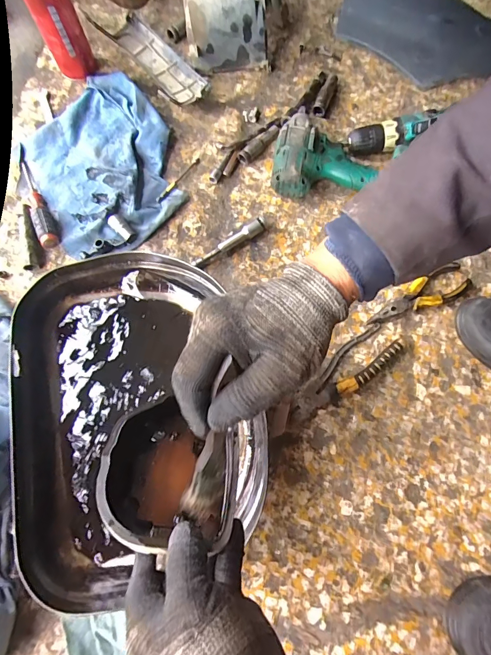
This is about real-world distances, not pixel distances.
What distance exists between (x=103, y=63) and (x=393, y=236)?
0.635 metres

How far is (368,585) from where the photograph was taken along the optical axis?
1.413 feet

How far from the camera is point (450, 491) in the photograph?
0.456 m

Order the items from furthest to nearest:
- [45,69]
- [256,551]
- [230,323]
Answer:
[45,69]
[256,551]
[230,323]

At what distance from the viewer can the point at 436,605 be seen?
1.405 feet

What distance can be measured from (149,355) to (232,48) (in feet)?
1.638

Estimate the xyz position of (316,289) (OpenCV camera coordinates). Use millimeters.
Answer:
(45, -25, 231)

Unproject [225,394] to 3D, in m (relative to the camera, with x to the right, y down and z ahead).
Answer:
(-0.012, 0.040, 0.230)

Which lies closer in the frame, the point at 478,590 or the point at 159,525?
the point at 159,525

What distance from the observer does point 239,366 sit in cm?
22.9

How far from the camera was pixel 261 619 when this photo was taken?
26.9 centimetres

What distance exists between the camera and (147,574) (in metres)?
0.296

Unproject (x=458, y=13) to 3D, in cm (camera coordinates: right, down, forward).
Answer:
(35.1, -51.8, 57.3)

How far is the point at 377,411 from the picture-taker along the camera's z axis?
18.74 inches

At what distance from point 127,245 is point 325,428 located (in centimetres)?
36.2

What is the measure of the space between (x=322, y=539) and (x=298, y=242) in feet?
1.233

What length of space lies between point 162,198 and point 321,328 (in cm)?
40.0

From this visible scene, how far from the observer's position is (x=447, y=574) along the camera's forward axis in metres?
0.434

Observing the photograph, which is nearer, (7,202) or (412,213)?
(412,213)

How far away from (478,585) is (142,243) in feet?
1.894

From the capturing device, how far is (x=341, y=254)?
23.4 centimetres

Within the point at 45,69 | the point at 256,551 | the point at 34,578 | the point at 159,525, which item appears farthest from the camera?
the point at 45,69

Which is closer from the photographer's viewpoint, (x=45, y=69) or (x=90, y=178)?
(x=90, y=178)
